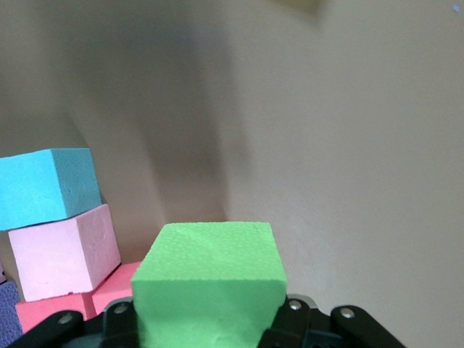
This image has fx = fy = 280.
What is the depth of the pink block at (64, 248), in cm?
23.8
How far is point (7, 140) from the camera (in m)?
0.284
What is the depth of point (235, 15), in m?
0.267
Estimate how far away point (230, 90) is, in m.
0.274
